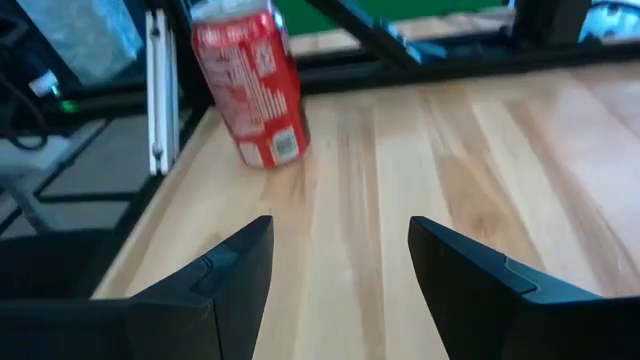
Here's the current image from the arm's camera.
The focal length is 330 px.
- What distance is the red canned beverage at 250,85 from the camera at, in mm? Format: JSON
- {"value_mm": 216}
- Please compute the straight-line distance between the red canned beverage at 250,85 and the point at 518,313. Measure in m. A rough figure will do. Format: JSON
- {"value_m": 0.20}
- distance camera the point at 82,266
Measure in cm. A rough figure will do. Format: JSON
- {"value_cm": 23}
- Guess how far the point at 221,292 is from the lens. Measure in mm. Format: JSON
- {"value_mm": 61}
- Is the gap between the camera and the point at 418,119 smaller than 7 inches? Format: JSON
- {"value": false}
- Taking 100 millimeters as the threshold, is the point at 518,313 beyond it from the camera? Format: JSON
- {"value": false}
